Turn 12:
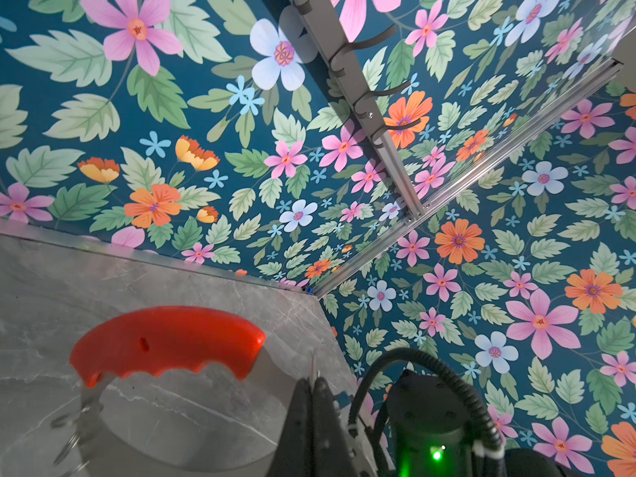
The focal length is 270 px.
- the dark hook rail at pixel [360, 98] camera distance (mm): 371
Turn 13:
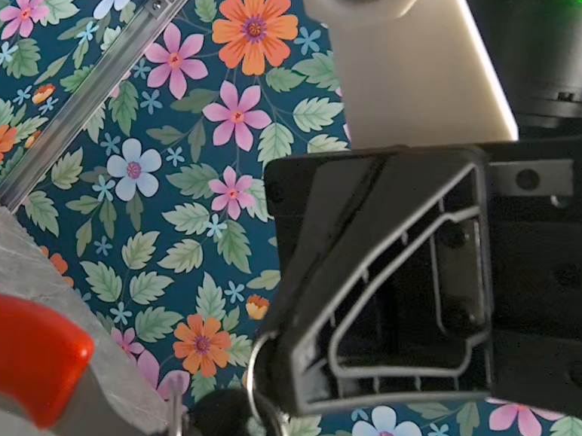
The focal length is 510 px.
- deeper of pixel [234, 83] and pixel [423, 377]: pixel [234, 83]
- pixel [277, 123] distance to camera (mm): 717
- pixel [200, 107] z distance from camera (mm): 720
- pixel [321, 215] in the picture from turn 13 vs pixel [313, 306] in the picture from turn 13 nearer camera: pixel [313, 306] in the picture from turn 13
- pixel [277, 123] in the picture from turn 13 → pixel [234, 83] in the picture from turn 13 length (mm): 82
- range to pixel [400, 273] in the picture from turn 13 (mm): 158
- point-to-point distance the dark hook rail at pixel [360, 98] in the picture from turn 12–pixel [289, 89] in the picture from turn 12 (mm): 98
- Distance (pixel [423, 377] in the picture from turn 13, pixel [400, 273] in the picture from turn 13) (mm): 26
